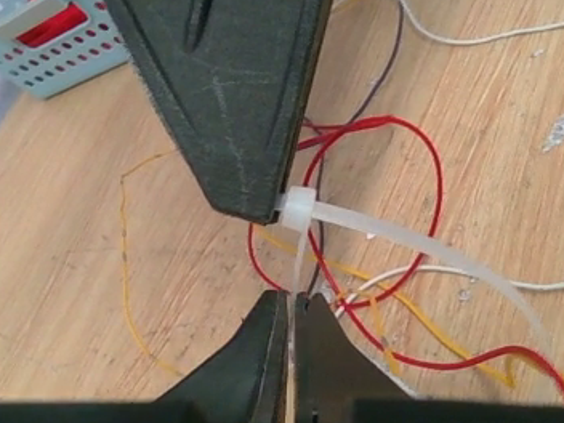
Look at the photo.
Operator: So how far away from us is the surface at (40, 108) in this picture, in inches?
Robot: About 22.5 inches.
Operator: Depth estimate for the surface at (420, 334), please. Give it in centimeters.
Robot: About 23.2 centimeters.
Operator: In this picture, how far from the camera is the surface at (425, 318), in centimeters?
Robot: About 23.4 centimeters.
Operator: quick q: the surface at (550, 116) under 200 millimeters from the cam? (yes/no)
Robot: No.
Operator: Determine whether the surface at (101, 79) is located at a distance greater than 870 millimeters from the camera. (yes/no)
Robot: No.
